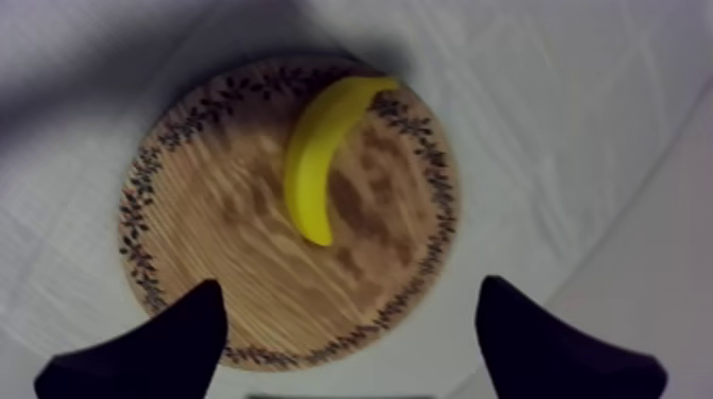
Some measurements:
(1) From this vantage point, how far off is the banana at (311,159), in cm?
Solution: Approximately 27.9 centimeters.
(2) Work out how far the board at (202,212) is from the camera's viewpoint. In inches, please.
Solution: Approximately 11.8 inches.
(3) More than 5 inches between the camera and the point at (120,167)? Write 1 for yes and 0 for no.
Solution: 1
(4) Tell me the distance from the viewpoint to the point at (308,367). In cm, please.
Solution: Approximately 39.2 centimeters.
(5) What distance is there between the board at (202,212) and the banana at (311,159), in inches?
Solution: Approximately 3.9 inches.
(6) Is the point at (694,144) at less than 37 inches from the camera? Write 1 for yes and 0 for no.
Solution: 1
